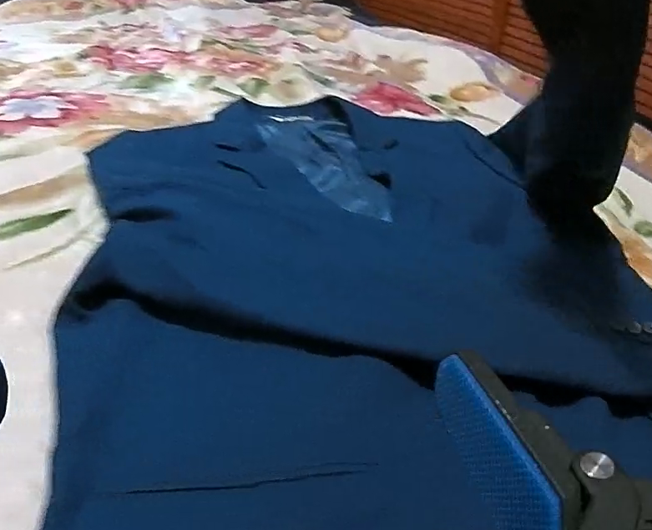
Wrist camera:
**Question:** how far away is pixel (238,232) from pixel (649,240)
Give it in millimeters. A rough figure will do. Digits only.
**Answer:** 440

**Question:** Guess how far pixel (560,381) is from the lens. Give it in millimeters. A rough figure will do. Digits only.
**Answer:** 263

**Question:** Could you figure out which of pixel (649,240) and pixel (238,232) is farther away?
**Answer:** pixel (649,240)

